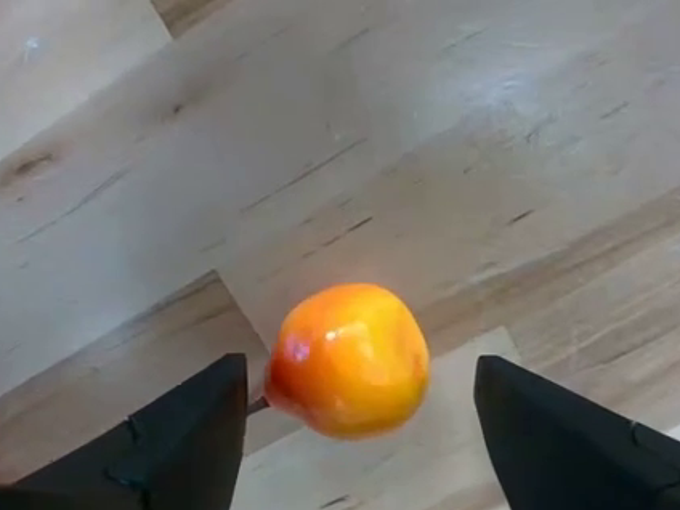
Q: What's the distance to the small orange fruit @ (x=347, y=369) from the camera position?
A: about 10.0 cm
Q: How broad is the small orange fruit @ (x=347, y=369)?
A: about 3.2 cm
